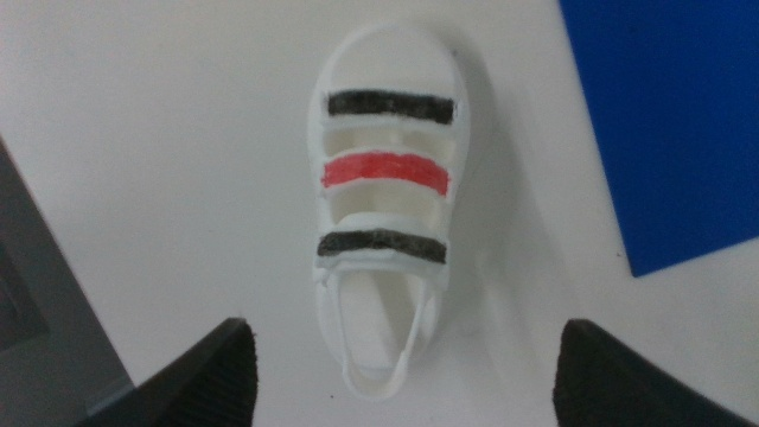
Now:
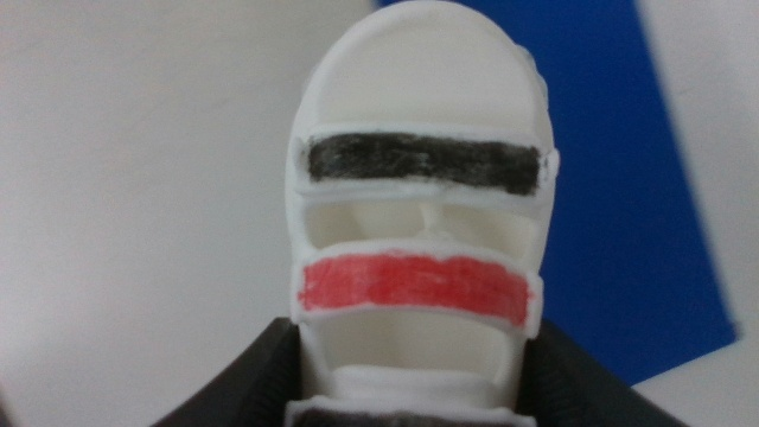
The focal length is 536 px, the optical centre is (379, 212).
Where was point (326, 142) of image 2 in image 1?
moved
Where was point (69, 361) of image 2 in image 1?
[106, 165]
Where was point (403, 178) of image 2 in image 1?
moved
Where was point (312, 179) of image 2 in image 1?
moved
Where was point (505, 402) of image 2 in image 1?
on the gripper
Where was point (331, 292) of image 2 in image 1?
moved
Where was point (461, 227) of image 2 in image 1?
moved
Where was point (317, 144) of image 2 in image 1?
moved
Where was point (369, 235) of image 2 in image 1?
moved
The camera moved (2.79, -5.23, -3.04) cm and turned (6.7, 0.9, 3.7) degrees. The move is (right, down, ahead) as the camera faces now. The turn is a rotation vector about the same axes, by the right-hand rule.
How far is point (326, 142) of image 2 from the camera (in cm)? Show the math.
In image 1: it moved, so can't triangulate
Depth: about 8.9 cm
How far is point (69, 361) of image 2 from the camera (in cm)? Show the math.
In image 1: (106, 165)
Lens distortion: small
Corrected for the turn = (106, 165) rotated by (-6.7, -0.9, -3.7) degrees = (95, 246)
Parallax in y = 246 - 361 = -115 px
Pixels from centre = 246 - 212 = 34 px
Depth = (focal length * move down - pixels from centre * move ahead) / parallax = (536 * (-5.23) - 34 * (-3.04)) / (-115) = (-2803.28 - (-103.36)) / (-115) = -2699.92 / (-115) = 23.5 cm
